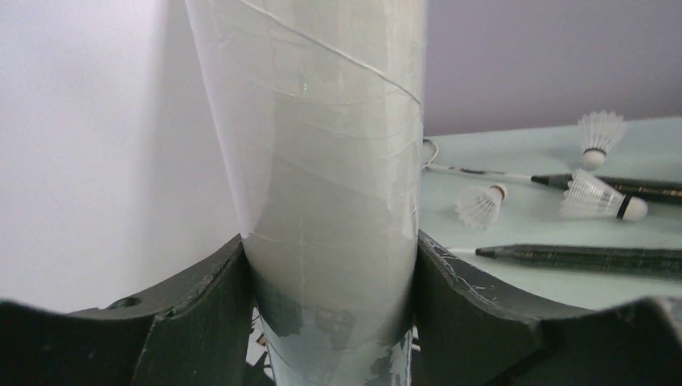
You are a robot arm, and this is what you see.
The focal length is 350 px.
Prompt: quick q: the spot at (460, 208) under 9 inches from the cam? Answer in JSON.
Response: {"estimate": false}

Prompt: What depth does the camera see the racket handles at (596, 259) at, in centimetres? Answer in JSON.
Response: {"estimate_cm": 35.6}

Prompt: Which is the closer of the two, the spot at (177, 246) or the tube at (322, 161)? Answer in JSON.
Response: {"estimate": "tube at (322, 161)"}

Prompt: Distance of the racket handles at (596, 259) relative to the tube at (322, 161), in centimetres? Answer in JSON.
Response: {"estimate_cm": 38.8}

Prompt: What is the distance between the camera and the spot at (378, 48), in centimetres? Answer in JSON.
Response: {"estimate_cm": 7.6}

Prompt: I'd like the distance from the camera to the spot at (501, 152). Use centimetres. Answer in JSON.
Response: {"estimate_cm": 63.0}

